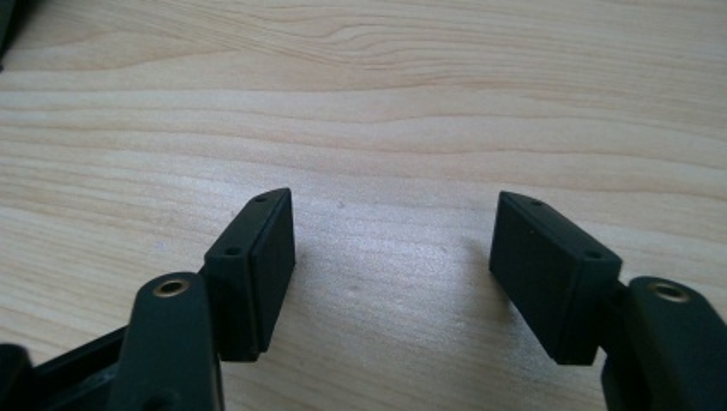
Estimate the camera's range to the spot at pixel column 91, row 302.
1) 48.1 cm 2) 4.7 cm 3) 10.2 cm 4) 22.1 cm
3
I want the one farther from the camera, the spot at pixel column 165, row 187 or the spot at pixel column 563, row 64.
1) the spot at pixel column 563, row 64 2) the spot at pixel column 165, row 187
1
Please compare the spot at pixel column 124, row 322 and the spot at pixel column 544, row 156 and say which is nearer to the camera.
1) the spot at pixel column 544, row 156 2) the spot at pixel column 124, row 322
2
What's the distance to the spot at pixel column 38, row 329 from the camera position?
1) 1.3 cm 2) 5.0 cm 3) 2.5 cm 4) 9.8 cm
4
Based on this photo, what's the distance between the spot at pixel column 307, row 86 and the spot at pixel column 563, row 64?
1) 19.7 cm 2) 10.3 cm
2
Depth reading at the spot at pixel column 307, row 86?
1) 2.5 cm 2) 8.0 cm 3) 4.5 cm 4) 14.3 cm
4
